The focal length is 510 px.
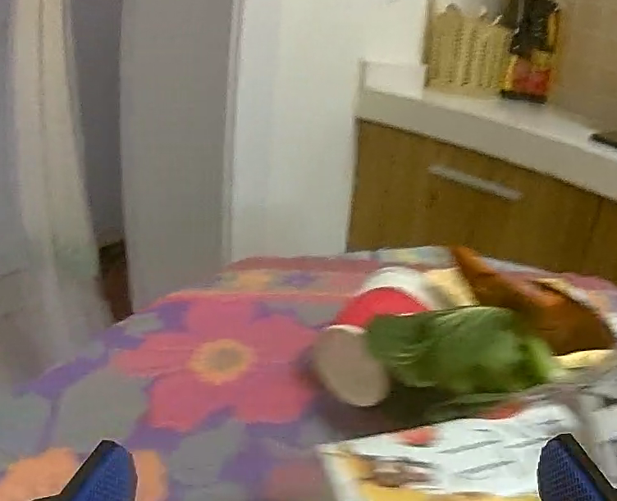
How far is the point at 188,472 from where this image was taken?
0.747ft

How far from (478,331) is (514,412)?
4.6 centimetres

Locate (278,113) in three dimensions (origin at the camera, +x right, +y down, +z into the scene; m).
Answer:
(-0.041, -0.186, 0.665)

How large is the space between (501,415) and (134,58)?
0.78 meters

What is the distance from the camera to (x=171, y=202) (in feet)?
2.52

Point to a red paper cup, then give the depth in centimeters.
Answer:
[350,367], 26.5 centimeters

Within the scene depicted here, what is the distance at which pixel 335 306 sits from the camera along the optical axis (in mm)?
374

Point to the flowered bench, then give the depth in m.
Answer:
[206, 366], 0.304 m

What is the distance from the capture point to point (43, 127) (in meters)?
0.74

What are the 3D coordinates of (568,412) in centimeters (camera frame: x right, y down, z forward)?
(11.1, 6.8, 18.8)

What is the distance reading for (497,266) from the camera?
1.488 feet

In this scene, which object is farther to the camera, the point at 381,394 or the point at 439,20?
the point at 439,20

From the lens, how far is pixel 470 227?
69.7 cm

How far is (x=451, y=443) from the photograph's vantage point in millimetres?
174

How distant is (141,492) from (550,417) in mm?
191

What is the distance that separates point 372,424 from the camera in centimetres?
26.4

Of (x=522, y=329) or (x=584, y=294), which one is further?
(x=584, y=294)

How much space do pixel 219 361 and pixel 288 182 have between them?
0.45m

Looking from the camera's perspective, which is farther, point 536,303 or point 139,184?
point 139,184
